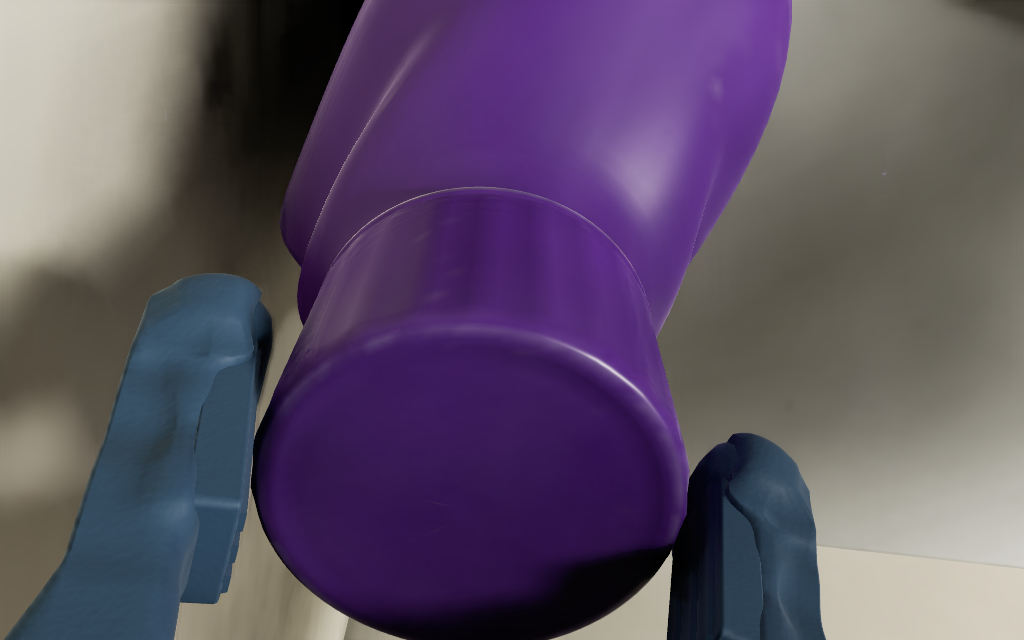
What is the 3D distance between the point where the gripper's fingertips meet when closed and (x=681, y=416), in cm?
34.2

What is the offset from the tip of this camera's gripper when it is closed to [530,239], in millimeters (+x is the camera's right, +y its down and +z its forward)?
(7, -26, -13)

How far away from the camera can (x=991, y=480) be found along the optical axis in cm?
46.6

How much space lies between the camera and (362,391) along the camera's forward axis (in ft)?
0.31

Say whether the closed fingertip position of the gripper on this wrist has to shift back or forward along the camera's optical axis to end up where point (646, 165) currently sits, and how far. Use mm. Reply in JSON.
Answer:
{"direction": "forward", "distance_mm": 18}

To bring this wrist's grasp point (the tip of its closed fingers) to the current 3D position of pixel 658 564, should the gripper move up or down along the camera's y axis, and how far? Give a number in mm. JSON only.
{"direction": "down", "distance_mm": 18}

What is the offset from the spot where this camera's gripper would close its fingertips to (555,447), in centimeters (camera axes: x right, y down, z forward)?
(0.9, 0.1, -2.4)

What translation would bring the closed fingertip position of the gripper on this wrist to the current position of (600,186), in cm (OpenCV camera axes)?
(1.9, -3.7, 1.4)

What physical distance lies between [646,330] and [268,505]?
0.06 meters

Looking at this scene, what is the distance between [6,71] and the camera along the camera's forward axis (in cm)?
13.3

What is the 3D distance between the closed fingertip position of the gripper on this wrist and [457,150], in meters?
0.04

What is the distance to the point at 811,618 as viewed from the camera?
0.10m

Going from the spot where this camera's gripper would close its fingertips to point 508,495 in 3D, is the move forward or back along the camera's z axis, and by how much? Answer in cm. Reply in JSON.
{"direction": "back", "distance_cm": 2.0}

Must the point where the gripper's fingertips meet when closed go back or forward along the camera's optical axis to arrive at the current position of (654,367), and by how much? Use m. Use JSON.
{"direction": "back", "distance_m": 0.018}

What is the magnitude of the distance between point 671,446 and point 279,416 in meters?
0.05

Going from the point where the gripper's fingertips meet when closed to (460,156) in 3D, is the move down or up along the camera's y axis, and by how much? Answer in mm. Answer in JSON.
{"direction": "up", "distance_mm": 42}

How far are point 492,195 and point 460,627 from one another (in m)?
0.06

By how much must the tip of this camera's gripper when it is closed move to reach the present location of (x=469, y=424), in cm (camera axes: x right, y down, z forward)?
(-0.1, -0.2, -2.6)

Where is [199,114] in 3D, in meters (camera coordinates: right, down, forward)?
(-0.086, -0.057, 0.221)

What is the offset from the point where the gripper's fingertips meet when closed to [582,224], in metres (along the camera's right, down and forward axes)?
(0.015, -0.029, 0.001)
